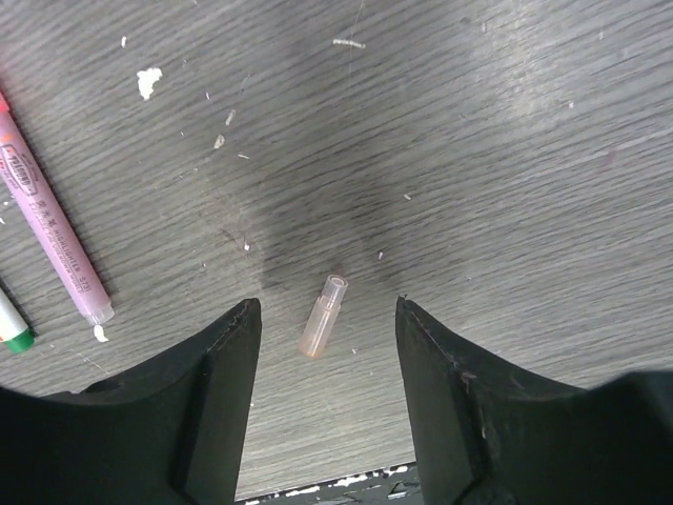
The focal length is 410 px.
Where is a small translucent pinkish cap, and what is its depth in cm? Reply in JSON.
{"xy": [328, 304], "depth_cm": 15.6}
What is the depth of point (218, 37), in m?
0.124
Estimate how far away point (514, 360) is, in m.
0.167
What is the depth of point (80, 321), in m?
0.173
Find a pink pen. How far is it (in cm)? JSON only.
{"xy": [24, 179], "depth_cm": 13.7}
